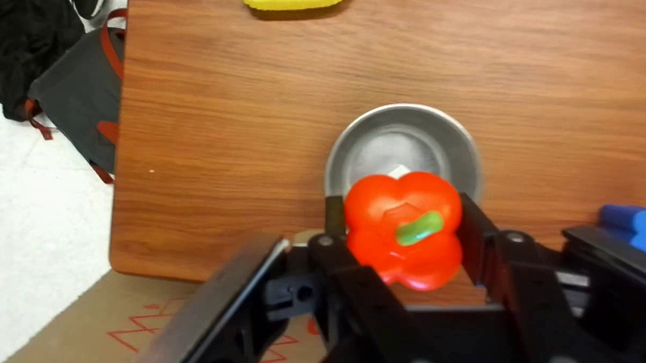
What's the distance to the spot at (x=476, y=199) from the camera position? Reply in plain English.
Around 12.2 inches.
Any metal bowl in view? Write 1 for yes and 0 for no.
1
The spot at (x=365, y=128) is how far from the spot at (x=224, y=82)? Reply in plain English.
Close to 5.4 inches.
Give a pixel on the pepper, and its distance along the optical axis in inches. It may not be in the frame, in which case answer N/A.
(x=379, y=252), 5.8 inches
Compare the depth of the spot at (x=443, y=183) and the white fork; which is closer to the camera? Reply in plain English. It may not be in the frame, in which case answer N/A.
N/A
